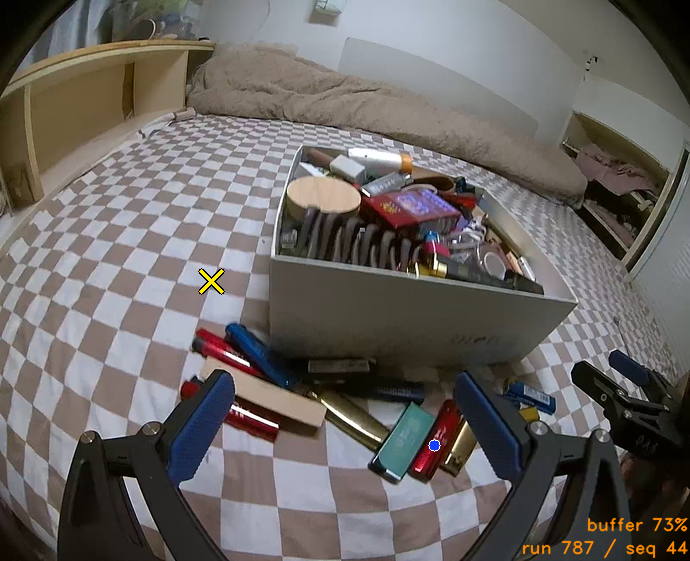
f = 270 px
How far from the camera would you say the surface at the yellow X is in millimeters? About 254 mm.
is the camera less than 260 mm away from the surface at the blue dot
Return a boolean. True
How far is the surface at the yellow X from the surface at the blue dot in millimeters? About 261 mm.
